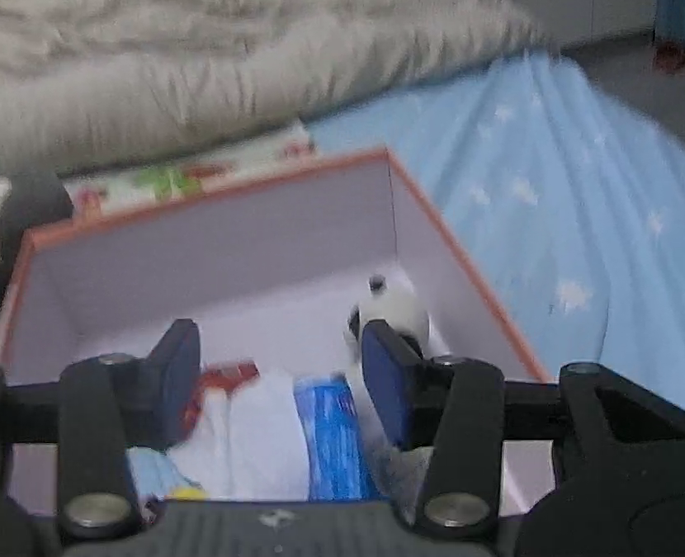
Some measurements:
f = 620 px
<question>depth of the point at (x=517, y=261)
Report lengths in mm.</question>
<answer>544</answer>
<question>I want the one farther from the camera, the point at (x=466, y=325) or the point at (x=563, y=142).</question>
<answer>point at (x=563, y=142)</answer>
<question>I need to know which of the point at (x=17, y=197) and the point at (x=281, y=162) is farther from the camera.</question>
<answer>point at (x=281, y=162)</answer>
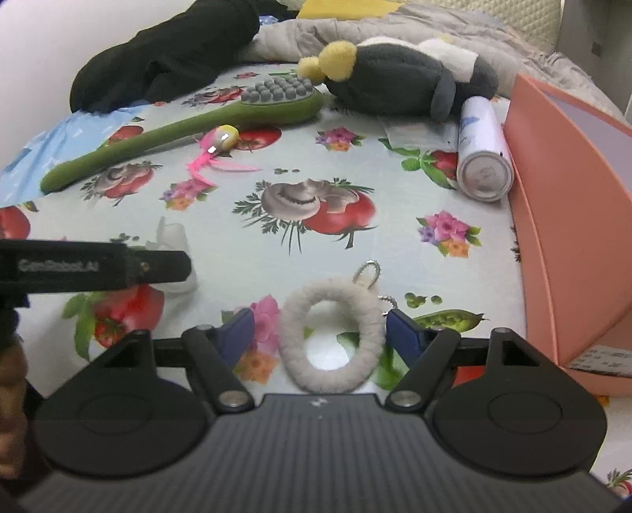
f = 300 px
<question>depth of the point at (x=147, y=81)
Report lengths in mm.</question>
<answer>475</answer>
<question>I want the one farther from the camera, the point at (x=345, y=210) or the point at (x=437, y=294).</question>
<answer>point at (x=345, y=210)</answer>
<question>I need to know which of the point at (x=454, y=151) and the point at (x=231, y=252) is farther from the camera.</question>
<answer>point at (x=454, y=151)</answer>
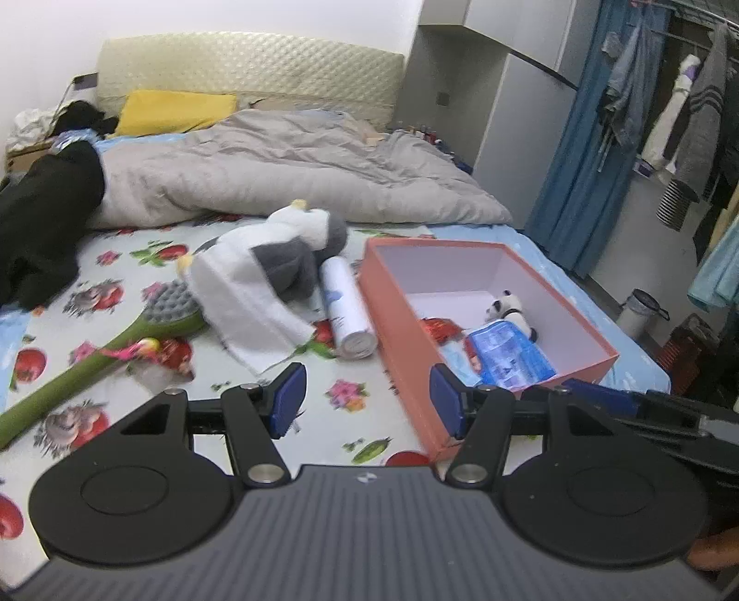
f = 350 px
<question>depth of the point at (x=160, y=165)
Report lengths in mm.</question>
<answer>760</answer>
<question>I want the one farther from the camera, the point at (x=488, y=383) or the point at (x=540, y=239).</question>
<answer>point at (x=540, y=239)</answer>
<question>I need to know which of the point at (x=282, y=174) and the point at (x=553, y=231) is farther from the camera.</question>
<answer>point at (x=553, y=231)</answer>
